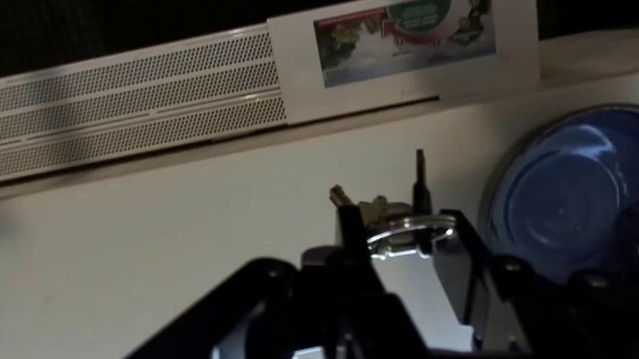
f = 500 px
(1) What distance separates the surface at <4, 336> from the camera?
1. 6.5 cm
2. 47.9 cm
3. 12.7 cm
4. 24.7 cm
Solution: 2
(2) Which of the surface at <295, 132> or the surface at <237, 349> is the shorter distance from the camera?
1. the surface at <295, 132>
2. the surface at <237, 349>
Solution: 2
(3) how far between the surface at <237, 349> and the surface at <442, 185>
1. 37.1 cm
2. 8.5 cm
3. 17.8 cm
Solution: 1
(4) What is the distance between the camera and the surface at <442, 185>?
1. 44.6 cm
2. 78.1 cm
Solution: 1
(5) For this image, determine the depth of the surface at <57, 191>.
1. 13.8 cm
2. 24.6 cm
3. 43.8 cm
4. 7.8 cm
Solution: 3
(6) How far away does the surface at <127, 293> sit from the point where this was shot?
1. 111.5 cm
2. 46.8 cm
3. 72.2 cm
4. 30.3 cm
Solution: 2
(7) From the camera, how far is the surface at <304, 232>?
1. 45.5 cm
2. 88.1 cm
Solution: 1
